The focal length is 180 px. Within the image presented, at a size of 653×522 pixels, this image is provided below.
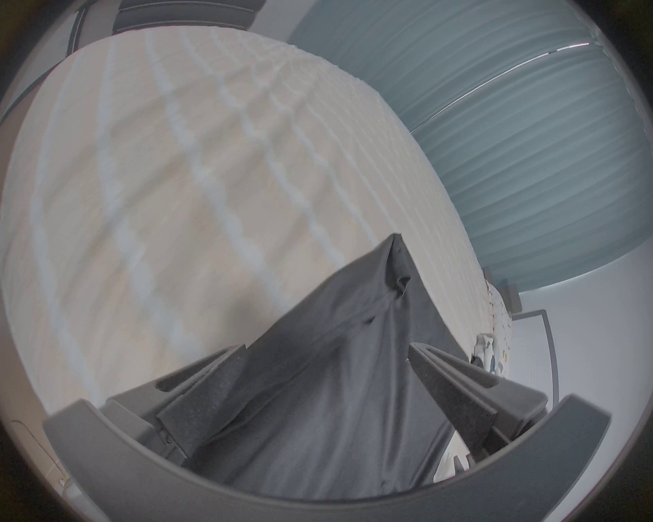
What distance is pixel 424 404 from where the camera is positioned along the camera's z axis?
19.1cm

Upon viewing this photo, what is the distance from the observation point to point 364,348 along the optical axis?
16.7 cm

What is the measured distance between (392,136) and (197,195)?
650 millimetres

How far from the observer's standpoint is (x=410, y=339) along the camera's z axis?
8.16 inches

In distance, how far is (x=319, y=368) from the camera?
0.13 m

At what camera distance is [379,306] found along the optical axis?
0.18m

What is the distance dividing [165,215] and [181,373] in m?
0.10

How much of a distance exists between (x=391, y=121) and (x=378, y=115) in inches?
7.15

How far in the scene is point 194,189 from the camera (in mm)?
110

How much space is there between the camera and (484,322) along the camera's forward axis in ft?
2.17

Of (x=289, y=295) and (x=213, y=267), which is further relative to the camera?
(x=289, y=295)

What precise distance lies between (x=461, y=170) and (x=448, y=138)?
0.849 ft

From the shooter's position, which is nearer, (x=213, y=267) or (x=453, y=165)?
(x=213, y=267)

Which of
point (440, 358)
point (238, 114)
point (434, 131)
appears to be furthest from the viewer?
point (434, 131)

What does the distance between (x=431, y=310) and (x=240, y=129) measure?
37.4cm

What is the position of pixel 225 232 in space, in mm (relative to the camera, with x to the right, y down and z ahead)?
(-74, -21, 119)

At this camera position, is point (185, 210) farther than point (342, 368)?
No

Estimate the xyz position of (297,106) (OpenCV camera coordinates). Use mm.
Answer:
(-45, -245, 223)

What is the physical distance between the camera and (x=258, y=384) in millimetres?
100

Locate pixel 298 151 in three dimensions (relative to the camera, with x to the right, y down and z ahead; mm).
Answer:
(-34, -133, 193)

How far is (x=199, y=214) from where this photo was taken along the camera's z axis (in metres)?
0.11

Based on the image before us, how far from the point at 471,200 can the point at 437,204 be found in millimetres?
898

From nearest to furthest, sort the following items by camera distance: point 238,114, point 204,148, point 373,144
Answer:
1. point 204,148
2. point 238,114
3. point 373,144
